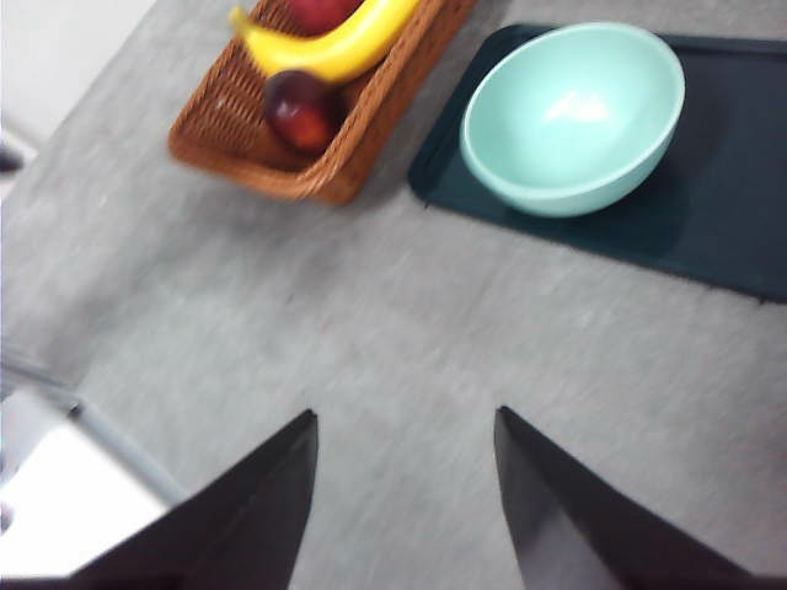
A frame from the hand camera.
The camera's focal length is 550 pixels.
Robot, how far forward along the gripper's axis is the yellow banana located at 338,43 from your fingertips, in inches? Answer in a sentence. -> Along the tool axis, the yellow banana located at 338,43 sits beyond the tool tip by 15.1 inches.
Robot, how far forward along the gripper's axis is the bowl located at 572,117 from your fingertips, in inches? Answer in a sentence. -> Along the tool axis, the bowl located at 572,117 sits beyond the tool tip by 11.2 inches.
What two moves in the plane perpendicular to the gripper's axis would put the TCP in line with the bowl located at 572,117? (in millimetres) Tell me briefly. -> Shift 112 millimetres right and 47 millimetres up.
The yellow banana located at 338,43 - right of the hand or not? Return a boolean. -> false
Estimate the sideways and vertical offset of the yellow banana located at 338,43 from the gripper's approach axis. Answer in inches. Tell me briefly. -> Shift 2.0 inches left and 3.8 inches up.
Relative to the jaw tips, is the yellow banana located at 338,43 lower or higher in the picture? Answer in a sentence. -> In the picture, the yellow banana located at 338,43 appears higher than the jaw tips.
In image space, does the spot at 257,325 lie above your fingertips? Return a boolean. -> True.
